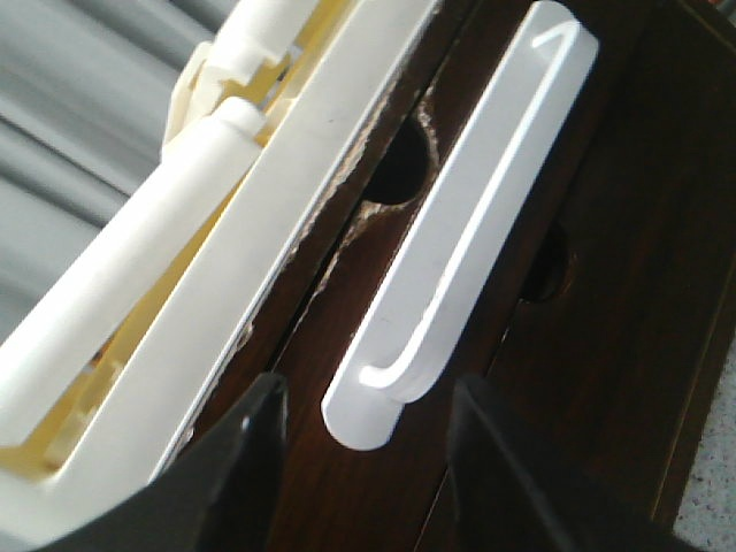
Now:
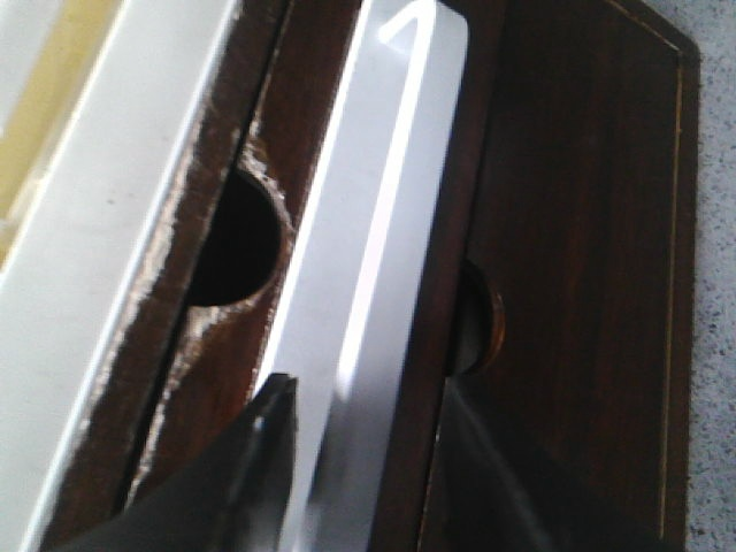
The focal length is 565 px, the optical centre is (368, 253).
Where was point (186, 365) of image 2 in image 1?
[355, 234]
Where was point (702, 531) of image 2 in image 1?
[701, 479]
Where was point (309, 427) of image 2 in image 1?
[425, 292]
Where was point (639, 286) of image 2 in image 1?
[698, 280]
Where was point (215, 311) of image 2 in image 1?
[378, 206]
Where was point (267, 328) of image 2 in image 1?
[408, 226]
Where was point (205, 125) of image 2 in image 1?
[399, 83]
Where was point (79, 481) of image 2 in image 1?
[285, 282]
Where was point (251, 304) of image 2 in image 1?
[401, 207]
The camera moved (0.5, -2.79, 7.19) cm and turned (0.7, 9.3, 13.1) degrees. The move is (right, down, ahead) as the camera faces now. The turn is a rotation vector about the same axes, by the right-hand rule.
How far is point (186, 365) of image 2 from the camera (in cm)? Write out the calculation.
In image 1: (355, 234)
Lens distortion: small
Corrected for the turn = (355, 234) rotated by (-0.7, -9.3, -13.1) degrees = (260, 255)
Disparity in y = 255 - 365 = -110 px
Pixels from centre = 255 - 253 = 2 px
Depth = (focal length * move down - pixels from centre * move ahead) / disparity = (565 * (-2.79) - 2 * 7.19) / (-110) = (-1576.35 - 14.38) / (-110) = -1590.73 / (-110) = 14.5 cm
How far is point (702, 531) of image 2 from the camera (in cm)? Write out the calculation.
In image 1: (701, 479)
Lens distortion: small
Corrected for the turn = (701, 479) rotated by (-0.7, -9.3, -13.1) degrees = (628, 403)
Disparity in y = 403 - 531 = -128 px
Pixels from centre = 403 - 253 = 150 px
Depth = (focal length * move down - pixels from centre * move ahead) / disparity = (565 * (-2.79) - 150 * 7.19) / (-128) = (-1576.35 - 1078.5) / (-128) = -2654.85 / (-128) = 20.7 cm
